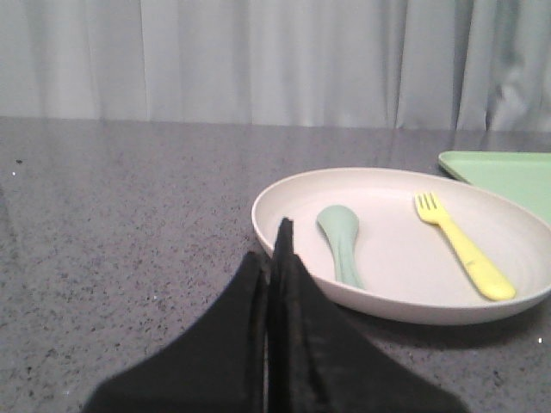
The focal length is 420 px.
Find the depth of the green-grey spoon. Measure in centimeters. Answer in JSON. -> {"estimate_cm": 32.4}
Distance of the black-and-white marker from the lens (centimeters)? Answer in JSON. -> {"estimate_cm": null}
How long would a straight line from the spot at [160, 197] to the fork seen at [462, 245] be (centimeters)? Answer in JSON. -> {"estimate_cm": 28.1}
